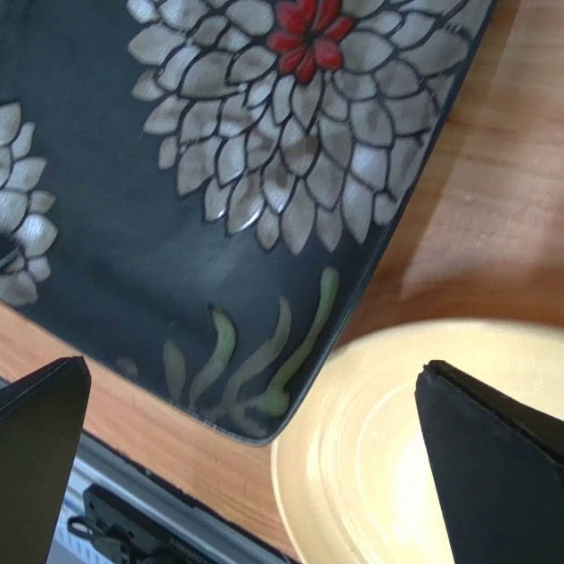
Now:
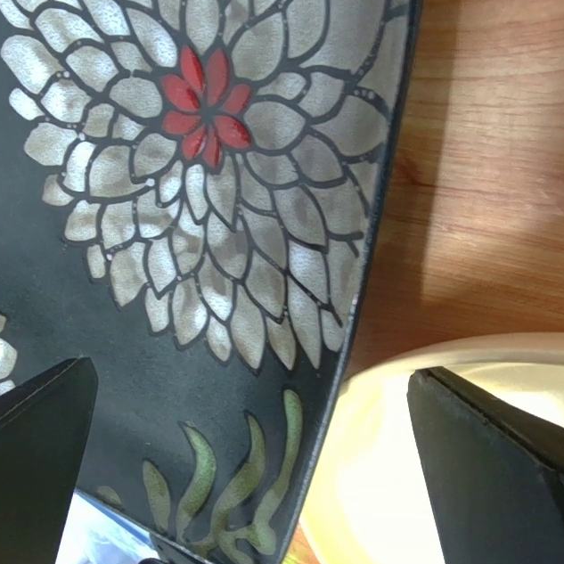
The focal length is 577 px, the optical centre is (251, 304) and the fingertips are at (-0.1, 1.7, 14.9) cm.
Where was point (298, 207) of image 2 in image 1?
[370, 117]
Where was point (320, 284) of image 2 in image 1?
[378, 175]
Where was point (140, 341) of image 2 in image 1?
[190, 228]
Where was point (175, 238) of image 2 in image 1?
[252, 137]
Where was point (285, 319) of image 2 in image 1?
[336, 209]
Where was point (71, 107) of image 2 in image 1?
[187, 15]
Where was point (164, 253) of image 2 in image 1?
[237, 149]
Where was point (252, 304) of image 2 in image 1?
[308, 197]
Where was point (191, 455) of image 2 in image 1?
[212, 336]
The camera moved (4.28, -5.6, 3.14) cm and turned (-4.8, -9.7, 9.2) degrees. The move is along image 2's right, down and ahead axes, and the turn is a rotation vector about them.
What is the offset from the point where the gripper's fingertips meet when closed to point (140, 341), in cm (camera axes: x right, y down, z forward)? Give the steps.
Match in image 1: (190, 228)
Lens distortion: small
With the camera's turn undone = (190, 228) rotated by (4.8, 9.7, -9.2) degrees = (272, 182)
Shift in y = 182 - 341 = -159 px
Pixels from centre = 182 - 304 = -122 px
Depth = (focal length * move down - pixels from centre * move ahead) / shift = (577 * (-5.6) - (-122) * 3.14) / (-159) = (-3231.2 - (-383.08)) / (-159) = -2848.12 / (-159) = 17.9 cm
Right of the camera = (x - centre x) * depth / focal length = (140 - 251) * 17.9 / 577 = -3.4 cm
Down from the camera = (y - centre y) * depth / focal length = (341 - 304) * 17.9 / 577 = 1.1 cm
From the fingertips = (right, down, depth) - fingertips = (-3.4, 1.1, 17.9) - (-0.1, 1.7, 14.9) = (-3.3, -0.6, 3.0) cm
Would closing now pinch that exact spot? no
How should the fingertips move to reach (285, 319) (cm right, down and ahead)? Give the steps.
Match in image 1: (336, 209)
Lens distortion: small
With the camera's turn undone = (336, 209) rotated by (4.8, 9.7, -9.2) degrees = (420, 133)
Shift in y = 133 - 319 = -186 px
Pixels from centre = 133 - 304 = -171 px
Depth = (focal length * move down - pixels from centre * move ahead) / shift = (577 * (-5.6) - (-171) * 3.14) / (-186) = (-3231.2 - (-536.94)) / (-186) = -2694.26 / (-186) = 14.5 cm
Right of the camera = (x - centre x) * depth / focal length = (285 - 251) * 14.5 / 577 = 0.9 cm
Down from the camera = (y - centre y) * depth / focal length = (319 - 304) * 14.5 / 577 = 0.4 cm
From the fingertips = (right, down, depth) - fingertips = (0.9, 0.4, 14.5) - (-0.1, 1.7, 14.9) = (1.0, -1.3, -0.4) cm
Would closing now pinch that exact spot? maybe
